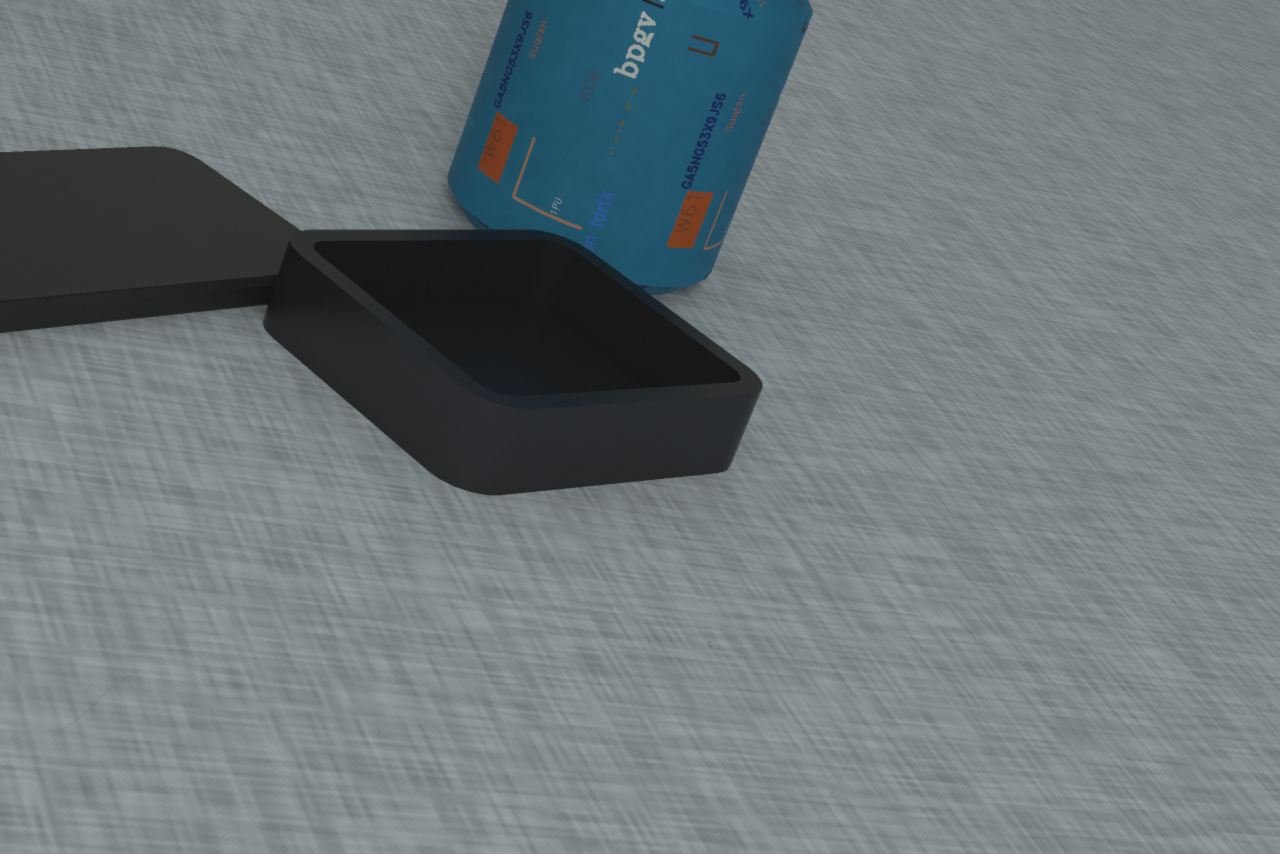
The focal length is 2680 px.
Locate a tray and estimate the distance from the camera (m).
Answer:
[511, 345], 0.693 m

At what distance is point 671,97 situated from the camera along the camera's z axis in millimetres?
732

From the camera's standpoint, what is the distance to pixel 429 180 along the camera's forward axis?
79.2 centimetres

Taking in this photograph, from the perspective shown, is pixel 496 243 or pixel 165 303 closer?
pixel 165 303

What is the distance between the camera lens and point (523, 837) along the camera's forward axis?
0.494 m

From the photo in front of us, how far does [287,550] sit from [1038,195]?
519 millimetres

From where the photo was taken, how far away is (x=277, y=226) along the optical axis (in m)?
0.696

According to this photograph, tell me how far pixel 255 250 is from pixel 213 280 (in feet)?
0.093

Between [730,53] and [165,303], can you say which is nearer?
[165,303]

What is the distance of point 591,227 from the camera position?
29.39 inches

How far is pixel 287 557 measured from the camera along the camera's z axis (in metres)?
0.557

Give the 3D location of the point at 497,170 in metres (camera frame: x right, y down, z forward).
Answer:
(-0.040, -0.072, 0.753)

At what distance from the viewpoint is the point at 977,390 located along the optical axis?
0.796 metres

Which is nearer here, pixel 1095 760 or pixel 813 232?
pixel 1095 760

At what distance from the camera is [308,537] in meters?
0.568

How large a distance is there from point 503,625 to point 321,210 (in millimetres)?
212

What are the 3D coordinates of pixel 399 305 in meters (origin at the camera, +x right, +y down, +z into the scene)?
(-0.062, -0.031, 0.688)
